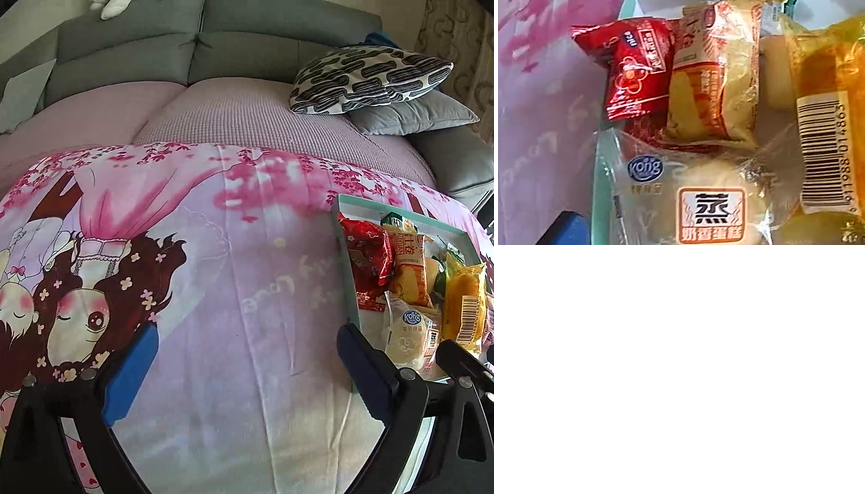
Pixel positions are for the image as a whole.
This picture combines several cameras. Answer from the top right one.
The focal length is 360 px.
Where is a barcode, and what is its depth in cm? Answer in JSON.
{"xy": [845, 118], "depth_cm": 13.2}
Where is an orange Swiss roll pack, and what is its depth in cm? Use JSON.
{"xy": [717, 77], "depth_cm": 18.0}
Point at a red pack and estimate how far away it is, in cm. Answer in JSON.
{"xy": [635, 65], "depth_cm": 19.5}
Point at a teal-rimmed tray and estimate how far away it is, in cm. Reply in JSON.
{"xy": [602, 232], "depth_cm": 17.8}
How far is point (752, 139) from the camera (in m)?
0.174
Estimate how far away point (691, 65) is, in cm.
18.6
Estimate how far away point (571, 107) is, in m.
0.253
